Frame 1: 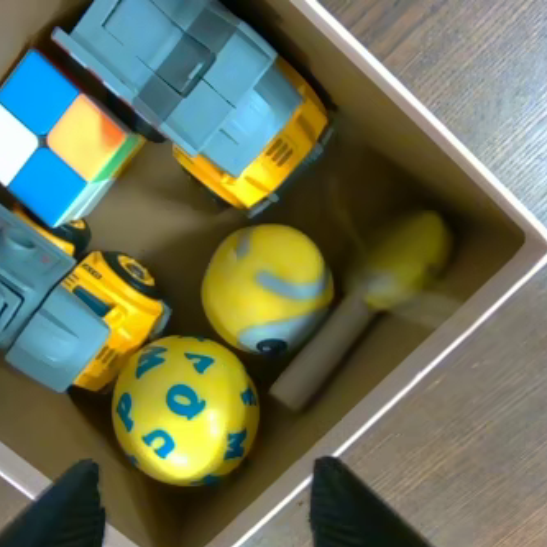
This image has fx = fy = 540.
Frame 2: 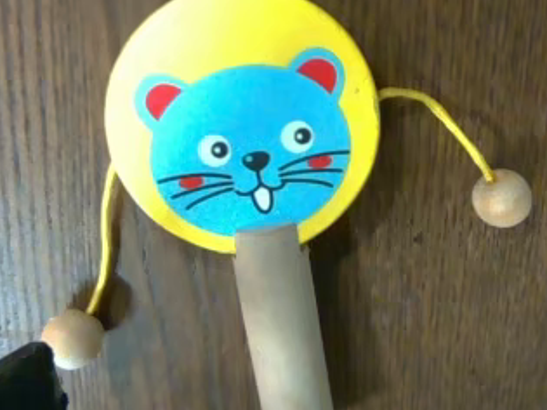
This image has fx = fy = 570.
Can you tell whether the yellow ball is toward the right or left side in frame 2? right
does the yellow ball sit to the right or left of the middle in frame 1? left
